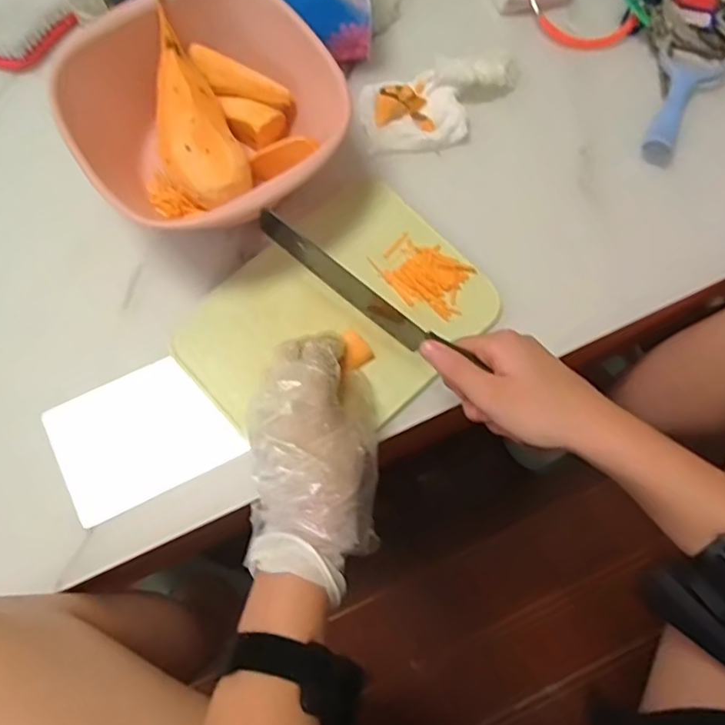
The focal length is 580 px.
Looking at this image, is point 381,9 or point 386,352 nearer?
point 386,352

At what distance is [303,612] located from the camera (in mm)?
330

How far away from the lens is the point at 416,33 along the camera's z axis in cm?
59.8

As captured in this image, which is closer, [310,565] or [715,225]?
[310,565]

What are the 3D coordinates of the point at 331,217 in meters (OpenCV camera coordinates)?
(-0.028, -0.131, 0.530)

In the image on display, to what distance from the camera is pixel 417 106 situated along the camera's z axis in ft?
1.862

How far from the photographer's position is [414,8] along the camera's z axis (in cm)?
61.4

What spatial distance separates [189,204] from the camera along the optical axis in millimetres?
505

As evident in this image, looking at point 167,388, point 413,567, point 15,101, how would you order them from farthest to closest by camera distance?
1. point 413,567
2. point 15,101
3. point 167,388

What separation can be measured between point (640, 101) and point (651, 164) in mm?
76

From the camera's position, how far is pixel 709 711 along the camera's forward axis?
35.9cm

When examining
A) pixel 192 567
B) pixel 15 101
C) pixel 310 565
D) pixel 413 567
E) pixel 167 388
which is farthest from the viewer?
pixel 413 567

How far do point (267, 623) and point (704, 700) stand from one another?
0.270 meters

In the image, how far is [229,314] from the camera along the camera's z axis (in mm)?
497

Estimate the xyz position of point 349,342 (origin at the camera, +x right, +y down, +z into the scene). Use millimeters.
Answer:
(-11, -16, 478)

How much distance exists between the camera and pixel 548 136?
58.1 cm

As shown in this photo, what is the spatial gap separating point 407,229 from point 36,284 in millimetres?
339

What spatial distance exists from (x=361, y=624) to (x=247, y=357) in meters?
0.450

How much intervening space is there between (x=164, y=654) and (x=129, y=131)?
0.437 metres

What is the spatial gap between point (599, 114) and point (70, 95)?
1.599ft

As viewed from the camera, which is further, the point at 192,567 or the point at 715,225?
the point at 192,567

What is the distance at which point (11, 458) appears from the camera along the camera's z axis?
1.562 feet

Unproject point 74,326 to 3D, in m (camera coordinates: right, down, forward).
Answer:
(-0.259, -0.032, 0.511)
